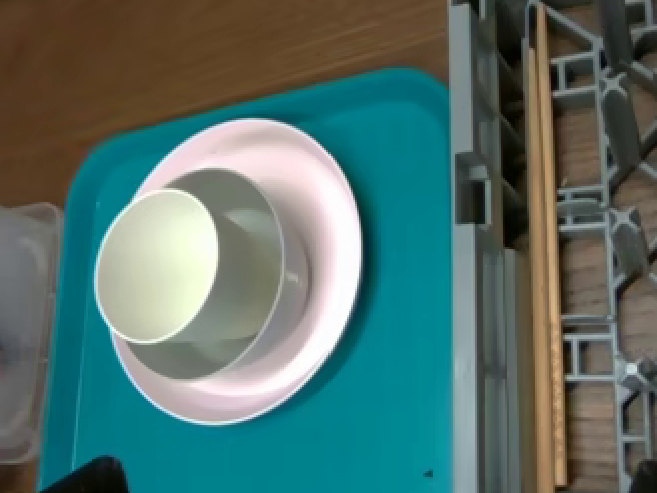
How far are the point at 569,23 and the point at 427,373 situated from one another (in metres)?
0.198

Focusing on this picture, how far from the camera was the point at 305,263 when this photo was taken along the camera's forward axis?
0.376 m

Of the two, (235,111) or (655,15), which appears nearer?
(655,15)

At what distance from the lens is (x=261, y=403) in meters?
0.370

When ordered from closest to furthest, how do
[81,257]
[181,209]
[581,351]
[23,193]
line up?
[581,351] < [181,209] < [81,257] < [23,193]

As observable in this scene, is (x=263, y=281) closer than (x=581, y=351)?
No

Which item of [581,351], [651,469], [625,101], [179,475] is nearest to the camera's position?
[651,469]

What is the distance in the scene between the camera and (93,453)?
0.443m

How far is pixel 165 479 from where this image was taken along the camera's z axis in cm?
40.9

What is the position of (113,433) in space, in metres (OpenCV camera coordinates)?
(-0.141, 0.124, 0.438)

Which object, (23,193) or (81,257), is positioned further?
(23,193)

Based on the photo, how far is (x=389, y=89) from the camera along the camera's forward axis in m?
0.384

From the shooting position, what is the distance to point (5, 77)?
601mm

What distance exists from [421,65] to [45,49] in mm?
361

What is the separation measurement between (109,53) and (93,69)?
19mm

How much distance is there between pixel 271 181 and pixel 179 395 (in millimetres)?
143

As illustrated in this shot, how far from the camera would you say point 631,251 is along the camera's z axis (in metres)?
0.265

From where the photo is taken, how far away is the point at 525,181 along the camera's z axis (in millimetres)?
323

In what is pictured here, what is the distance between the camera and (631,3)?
1.031 feet

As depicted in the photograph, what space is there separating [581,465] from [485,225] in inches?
4.94

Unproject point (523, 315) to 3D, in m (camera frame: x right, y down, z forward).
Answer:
(0.087, 0.031, 0.281)

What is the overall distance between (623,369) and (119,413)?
0.319 metres

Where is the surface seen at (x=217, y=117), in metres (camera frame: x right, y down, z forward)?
(-0.073, -0.086, 0.441)
